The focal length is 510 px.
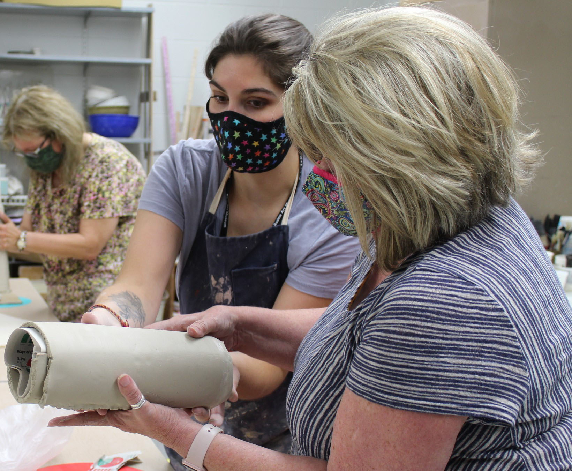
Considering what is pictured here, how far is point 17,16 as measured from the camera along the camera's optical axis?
3738mm

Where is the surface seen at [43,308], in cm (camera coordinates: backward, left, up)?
(-231, 109, -33)

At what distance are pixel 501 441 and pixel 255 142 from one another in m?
0.88

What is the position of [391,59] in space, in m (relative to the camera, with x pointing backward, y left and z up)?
(-0.72, -0.15, 0.25)

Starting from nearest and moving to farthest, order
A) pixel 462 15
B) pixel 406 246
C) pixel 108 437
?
pixel 406 246, pixel 108 437, pixel 462 15

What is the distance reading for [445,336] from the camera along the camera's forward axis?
62 centimetres

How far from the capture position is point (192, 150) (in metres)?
1.45

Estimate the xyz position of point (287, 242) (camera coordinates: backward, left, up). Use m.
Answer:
(-1.37, 0.00, -0.02)

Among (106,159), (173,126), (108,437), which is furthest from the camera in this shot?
(173,126)

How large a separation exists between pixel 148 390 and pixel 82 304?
5.18 feet

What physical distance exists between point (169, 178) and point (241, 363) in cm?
53

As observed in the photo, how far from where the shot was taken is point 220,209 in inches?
55.9

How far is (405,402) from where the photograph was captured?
632mm

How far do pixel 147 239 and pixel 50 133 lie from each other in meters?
1.25

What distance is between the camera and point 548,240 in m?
2.16

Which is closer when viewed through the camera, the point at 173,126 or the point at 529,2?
the point at 529,2

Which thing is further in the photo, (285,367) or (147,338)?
(285,367)

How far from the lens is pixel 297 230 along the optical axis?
1.37 metres

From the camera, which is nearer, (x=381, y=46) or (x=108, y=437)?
(x=381, y=46)

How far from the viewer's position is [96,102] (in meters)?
3.71

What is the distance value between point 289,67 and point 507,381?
0.90 m

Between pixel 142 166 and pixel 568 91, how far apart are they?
3.15 meters

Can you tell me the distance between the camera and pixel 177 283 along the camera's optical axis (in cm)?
150
